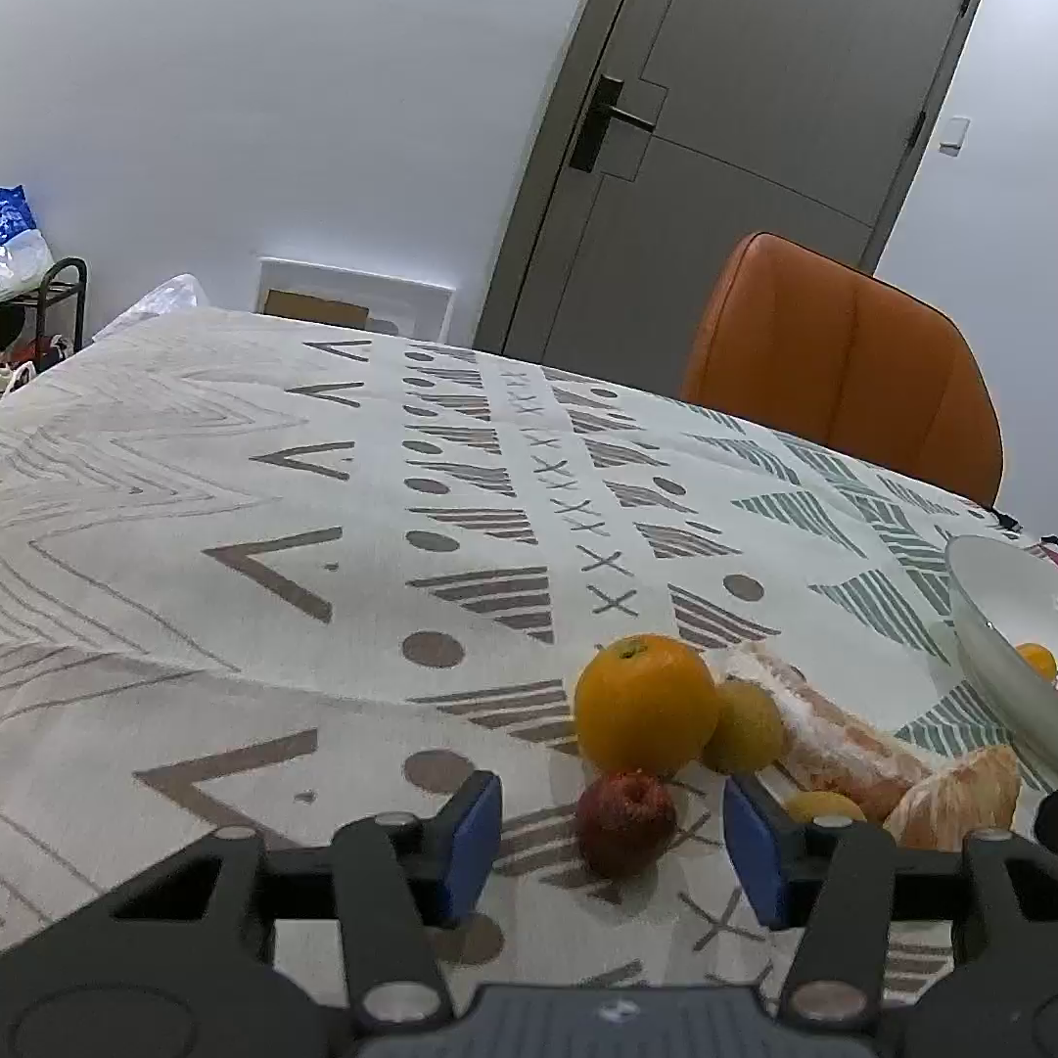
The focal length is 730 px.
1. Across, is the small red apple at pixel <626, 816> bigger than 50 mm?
No
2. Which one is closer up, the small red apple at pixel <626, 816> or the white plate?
The small red apple
